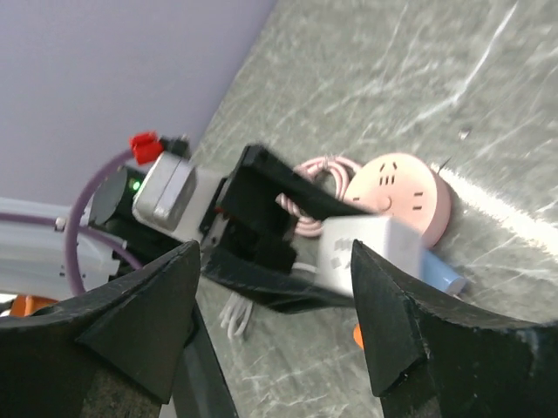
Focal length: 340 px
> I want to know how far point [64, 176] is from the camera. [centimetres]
70.0 cm
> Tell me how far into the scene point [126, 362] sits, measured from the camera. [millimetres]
85 mm
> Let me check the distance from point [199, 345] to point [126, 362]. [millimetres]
482 mm
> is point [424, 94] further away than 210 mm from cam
yes
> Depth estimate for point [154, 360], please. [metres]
0.101 m
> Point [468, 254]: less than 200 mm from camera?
no
